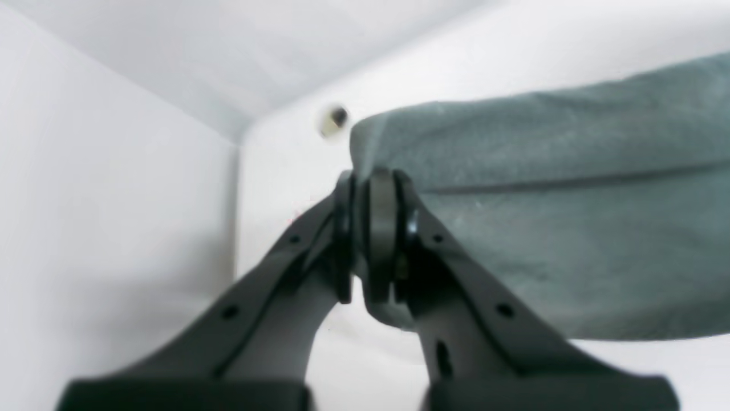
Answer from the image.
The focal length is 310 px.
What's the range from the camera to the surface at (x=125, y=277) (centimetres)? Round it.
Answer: 52 cm
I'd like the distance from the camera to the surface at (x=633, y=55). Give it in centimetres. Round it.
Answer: 35 cm
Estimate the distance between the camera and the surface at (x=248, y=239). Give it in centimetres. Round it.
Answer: 57 cm
